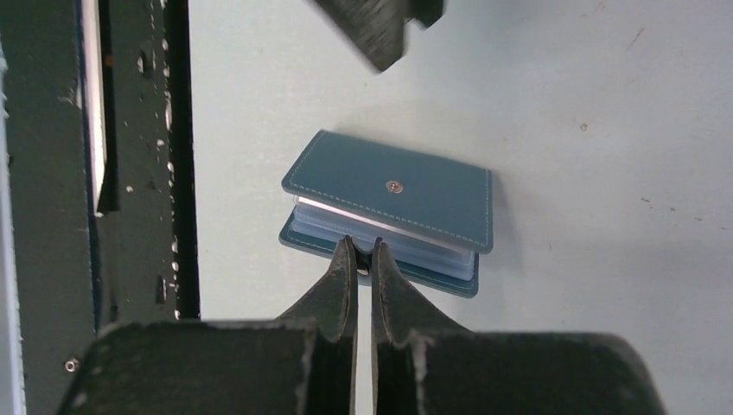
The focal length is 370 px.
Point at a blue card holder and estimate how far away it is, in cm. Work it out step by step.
Position in the image: (375, 189)
Edges: (284, 178), (491, 237)
Apparent size = √((491 - 284)² + (237 - 178)²) = 215 px
True size ≈ 10.2 cm
Depth = focal length · true size / apparent size = 370 · 10.2 / 215 = 17.6 cm
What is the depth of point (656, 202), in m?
0.220
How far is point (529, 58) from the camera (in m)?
0.224
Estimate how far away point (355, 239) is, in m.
0.179
